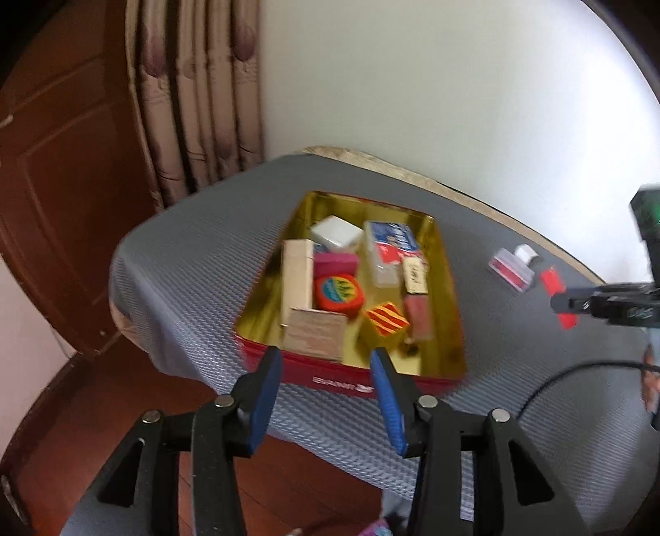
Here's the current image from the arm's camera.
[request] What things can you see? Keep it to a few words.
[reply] Table, grey cloth, box of small items, curtain, door, gripper fingers, black cable.
[request] So how much further back is the spot at [144, 113] than the spot at [343, 287], then? Answer in a sentence.
[reply] My estimate is 0.178 metres.
[request] Which one is more in the foreground, the striped cube near [387, 318] or the round orange tin near [338, 292]? Answer in a sentence.
[reply] I'd say the striped cube.
[request] I'm checking: the spot at [358, 191] further than 0.7 metres from the camera? Return a boolean.
[reply] False
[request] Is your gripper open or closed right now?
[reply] My gripper is open.
[request] Is the spot at [176, 192] at less than 0.96 metres from the camera? Return a boolean.
[reply] True
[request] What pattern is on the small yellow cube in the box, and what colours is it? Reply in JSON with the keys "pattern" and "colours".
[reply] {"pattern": "stripes", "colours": ["red", "yellow"]}
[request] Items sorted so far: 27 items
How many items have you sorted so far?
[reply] I have sorted 27 items so far.
